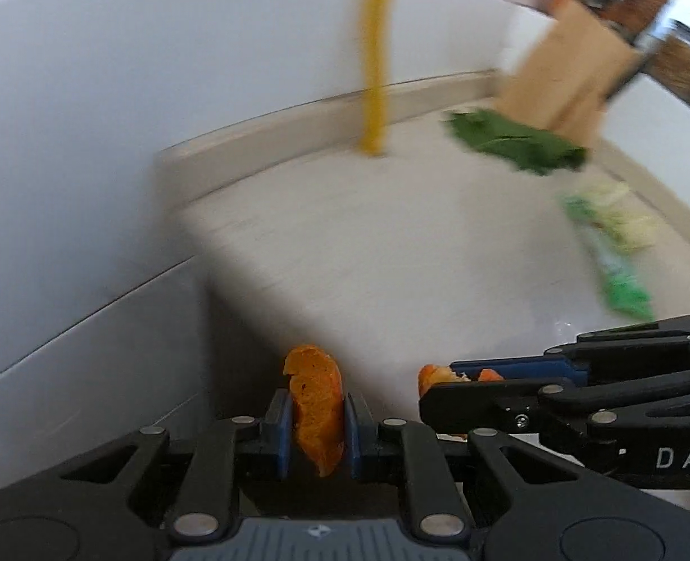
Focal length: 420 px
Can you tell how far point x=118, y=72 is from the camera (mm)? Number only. 207
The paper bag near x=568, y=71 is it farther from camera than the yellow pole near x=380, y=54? yep
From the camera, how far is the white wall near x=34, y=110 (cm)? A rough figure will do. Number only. 18
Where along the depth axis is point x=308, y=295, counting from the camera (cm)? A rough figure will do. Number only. 26
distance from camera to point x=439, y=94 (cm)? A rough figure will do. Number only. 49
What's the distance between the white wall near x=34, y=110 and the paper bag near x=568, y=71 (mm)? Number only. 568
